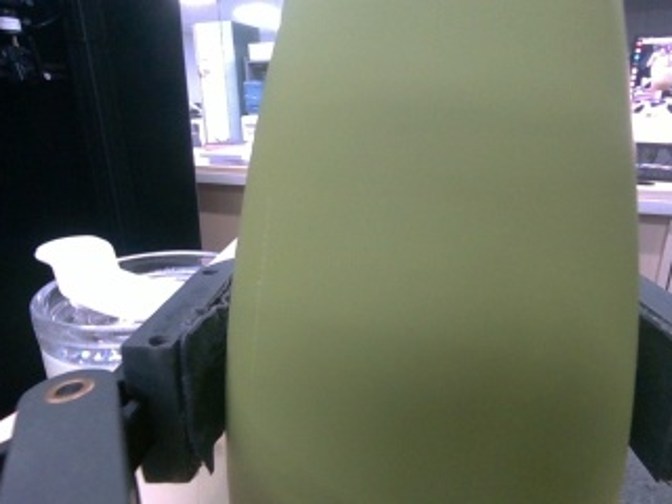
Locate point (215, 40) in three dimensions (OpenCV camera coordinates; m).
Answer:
(-1.010, -1.781, 3.913)

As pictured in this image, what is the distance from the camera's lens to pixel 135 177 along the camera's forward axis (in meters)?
1.466

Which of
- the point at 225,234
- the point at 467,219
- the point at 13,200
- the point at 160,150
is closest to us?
the point at 467,219

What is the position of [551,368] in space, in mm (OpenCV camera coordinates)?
(29, 15, 58)

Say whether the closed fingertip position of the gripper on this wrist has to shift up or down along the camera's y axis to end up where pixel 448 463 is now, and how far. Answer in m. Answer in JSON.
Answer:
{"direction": "down", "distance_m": 0.021}

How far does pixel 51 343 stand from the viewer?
7.72 inches

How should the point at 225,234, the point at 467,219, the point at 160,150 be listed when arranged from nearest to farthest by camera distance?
the point at 467,219
the point at 160,150
the point at 225,234

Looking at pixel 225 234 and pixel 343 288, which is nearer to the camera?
pixel 343 288

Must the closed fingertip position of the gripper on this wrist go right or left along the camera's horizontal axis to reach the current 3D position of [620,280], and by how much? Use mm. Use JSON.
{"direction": "right", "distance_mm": 20}

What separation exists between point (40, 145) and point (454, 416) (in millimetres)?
1561

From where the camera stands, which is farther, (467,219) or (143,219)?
(143,219)

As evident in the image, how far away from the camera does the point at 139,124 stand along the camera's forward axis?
4.683ft

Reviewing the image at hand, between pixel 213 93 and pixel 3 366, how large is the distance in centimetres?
300.0

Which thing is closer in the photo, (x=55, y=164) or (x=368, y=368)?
(x=368, y=368)

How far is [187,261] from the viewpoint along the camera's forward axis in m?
0.267

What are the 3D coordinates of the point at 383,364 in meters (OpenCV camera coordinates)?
(0.006, 0.015, 0.061)

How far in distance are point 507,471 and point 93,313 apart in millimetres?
200

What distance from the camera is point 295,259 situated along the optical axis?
63 millimetres

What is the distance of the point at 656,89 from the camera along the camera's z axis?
141.9cm

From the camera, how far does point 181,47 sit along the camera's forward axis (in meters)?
1.414

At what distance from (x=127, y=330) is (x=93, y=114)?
1.378m

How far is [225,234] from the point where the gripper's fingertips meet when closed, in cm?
177.5

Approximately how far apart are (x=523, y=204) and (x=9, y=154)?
5.048 feet

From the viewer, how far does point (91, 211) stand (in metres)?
1.469

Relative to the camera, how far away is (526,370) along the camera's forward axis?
0.059 meters

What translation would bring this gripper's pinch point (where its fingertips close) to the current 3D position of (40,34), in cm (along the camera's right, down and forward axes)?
(-80.1, -58.9, 115.6)

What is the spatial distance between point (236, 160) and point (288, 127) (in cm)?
177.4
